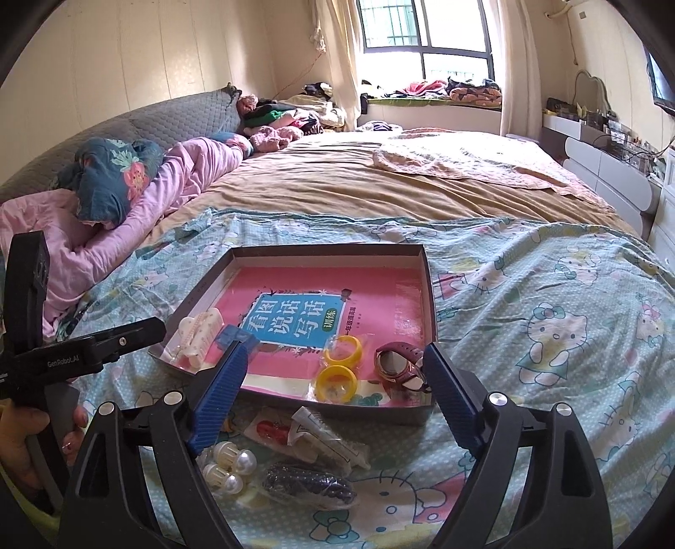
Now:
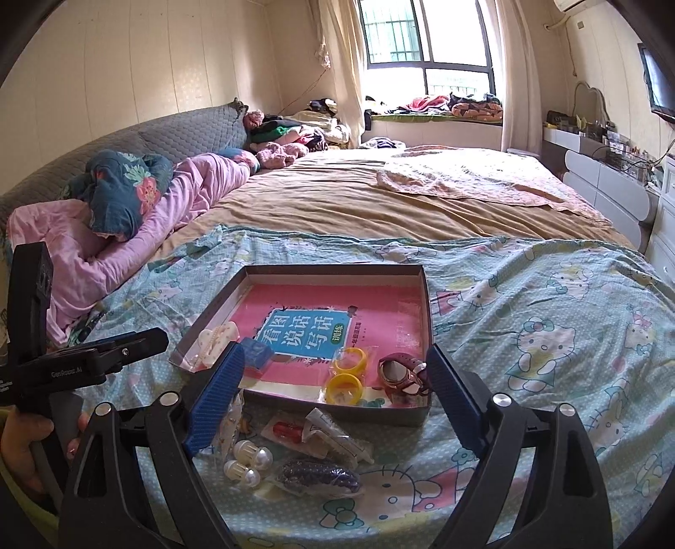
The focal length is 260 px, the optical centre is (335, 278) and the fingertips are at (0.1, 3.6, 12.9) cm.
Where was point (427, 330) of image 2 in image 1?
[430, 315]
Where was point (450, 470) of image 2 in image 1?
[457, 476]
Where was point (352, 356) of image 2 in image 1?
[345, 345]
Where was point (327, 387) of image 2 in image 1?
[317, 380]
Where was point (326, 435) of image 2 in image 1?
[315, 437]
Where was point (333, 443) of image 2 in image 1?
[323, 447]
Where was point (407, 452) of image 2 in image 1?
[408, 456]
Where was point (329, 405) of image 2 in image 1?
[319, 403]
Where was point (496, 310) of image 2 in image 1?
[504, 294]
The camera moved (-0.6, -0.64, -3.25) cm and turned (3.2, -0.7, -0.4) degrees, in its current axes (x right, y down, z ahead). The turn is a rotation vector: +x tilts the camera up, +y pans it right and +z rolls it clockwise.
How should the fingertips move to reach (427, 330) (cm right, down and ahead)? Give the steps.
Match in image 1: (430, 315)
Lens distortion: small
Corrected for the turn = (430, 315) rotated by (-3.2, 0.7, 0.4) degrees = (434, 331)
Parallax in x = 434 - 427 = 7 px, too small to triangulate
Estimated depth ~ 27.8 cm
Right of the camera ~ 10.6 cm
Down from the camera ~ 5.9 cm
Offset = (right, down, depth) - fingertips = (10.6, 5.9, 27.8) - (0.1, 3.6, 12.9) = (10.5, 2.3, 14.9) cm
Between the fingers? no
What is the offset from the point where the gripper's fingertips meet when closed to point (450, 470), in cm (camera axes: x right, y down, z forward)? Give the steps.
Match in image 1: (457, 476)
Lens distortion: too large to triangulate
Estimated depth ~ 16.2 cm
Right of the camera ~ 10.0 cm
Down from the camera ~ 16.7 cm
Offset = (right, down, depth) - fingertips = (10.0, 16.7, 16.2) - (0.1, 3.6, 12.9) = (9.9, 13.1, 3.3) cm
Between the fingers? no
